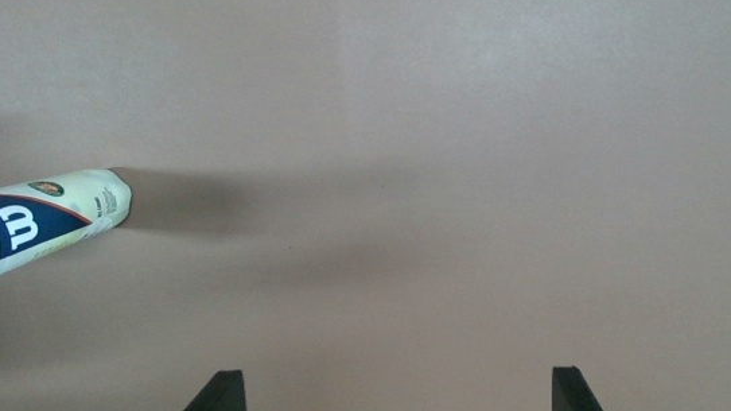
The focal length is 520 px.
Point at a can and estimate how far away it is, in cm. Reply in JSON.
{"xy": [49, 213], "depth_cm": 48.4}
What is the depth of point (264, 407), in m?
0.678
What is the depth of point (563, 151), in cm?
62.0
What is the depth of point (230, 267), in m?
0.644
